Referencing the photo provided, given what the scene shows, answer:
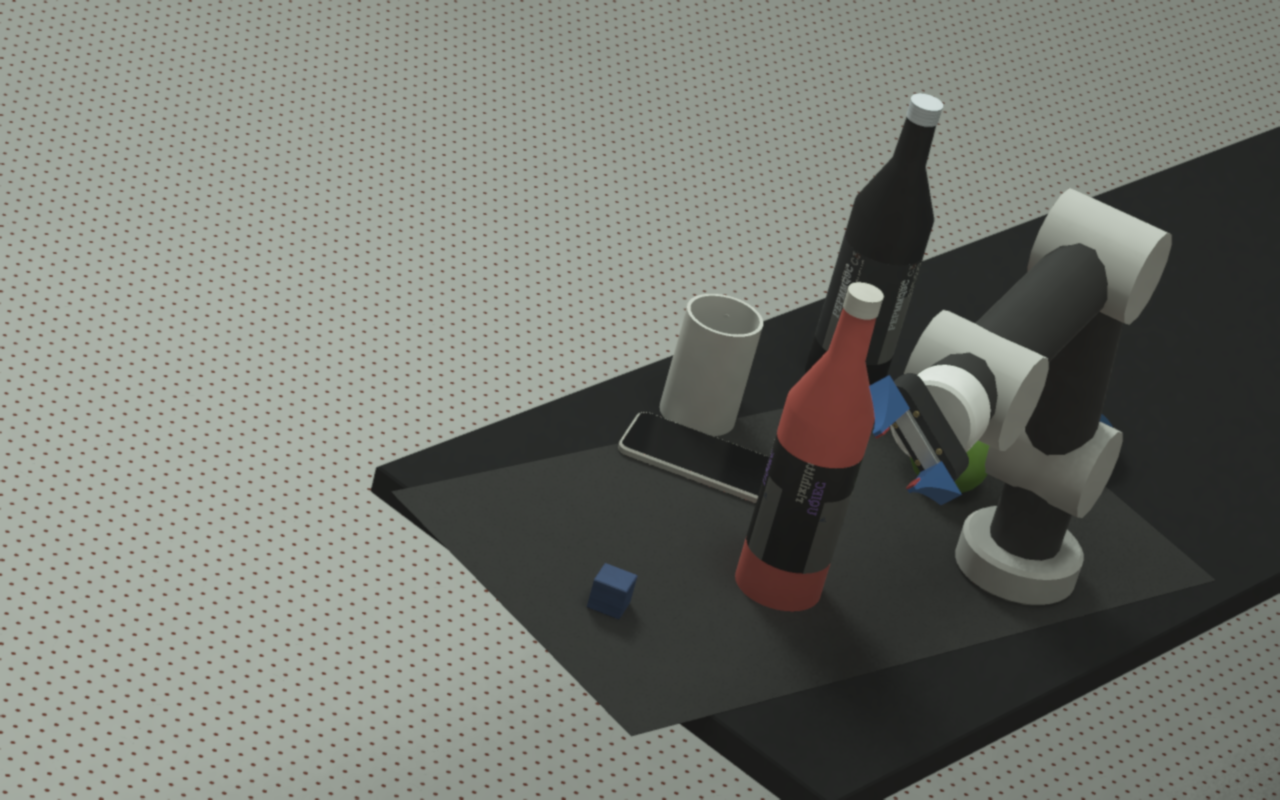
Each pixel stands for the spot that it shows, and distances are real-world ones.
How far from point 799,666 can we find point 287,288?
5.448 feet

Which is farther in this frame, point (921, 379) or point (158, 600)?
point (158, 600)

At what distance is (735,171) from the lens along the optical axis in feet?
18.087

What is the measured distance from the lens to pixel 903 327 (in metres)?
4.004

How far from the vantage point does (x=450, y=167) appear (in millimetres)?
5344

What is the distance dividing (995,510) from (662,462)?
0.299m

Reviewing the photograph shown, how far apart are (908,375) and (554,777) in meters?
1.195

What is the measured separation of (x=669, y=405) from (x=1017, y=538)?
0.350 m

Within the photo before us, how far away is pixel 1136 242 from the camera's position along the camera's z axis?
3.400m

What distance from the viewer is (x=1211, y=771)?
15.037ft

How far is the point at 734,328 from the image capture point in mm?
3764

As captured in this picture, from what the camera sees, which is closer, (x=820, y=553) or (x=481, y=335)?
(x=820, y=553)

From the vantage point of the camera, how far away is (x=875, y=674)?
3.494 metres

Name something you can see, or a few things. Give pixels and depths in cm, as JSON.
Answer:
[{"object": "cube", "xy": [612, 591], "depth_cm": 346.3}]

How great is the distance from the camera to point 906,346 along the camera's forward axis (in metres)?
3.974

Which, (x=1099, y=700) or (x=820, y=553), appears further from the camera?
(x=1099, y=700)

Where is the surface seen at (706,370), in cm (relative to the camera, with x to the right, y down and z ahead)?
(6.0, -2.7, 371.5)

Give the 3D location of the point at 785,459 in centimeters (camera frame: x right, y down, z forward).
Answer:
(12.2, 5.0, 347.7)
